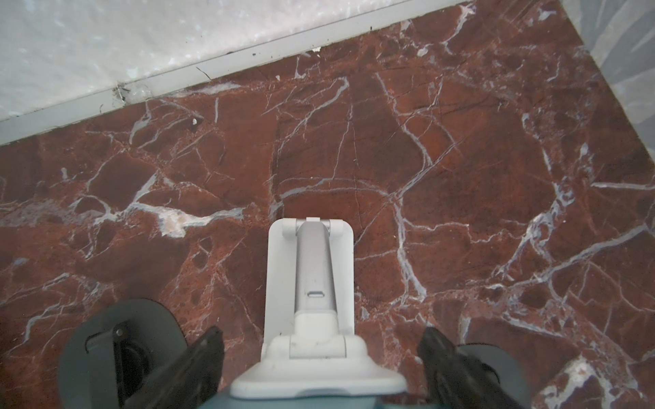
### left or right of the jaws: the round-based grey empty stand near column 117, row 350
left

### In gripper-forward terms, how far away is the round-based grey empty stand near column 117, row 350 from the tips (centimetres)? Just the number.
3.5

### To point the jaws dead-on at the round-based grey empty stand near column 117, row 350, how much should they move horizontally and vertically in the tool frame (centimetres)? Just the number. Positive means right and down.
(-13.1, 6.0)

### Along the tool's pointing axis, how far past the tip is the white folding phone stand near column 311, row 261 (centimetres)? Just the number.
4.3

